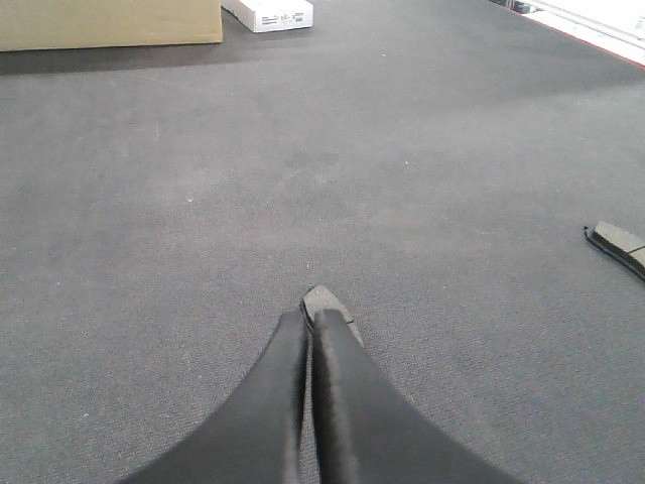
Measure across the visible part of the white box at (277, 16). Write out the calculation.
Actual span ≈ 17.6 cm
Edge pixels: (235, 16), (312, 16)
Apparent span = 312 − 235 = 77 px
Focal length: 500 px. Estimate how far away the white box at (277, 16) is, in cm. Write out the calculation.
Depth = focal length × actual span / apparent span = 500 × 17.6 / 77 = 114.3 cm
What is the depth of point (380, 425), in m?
0.071
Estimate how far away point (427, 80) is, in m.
0.876
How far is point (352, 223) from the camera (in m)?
0.534
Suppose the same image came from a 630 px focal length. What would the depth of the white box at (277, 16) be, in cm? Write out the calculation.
Depth = focal length × actual span / apparent span = 630 × 17.6 / 77 = 144.0 cm
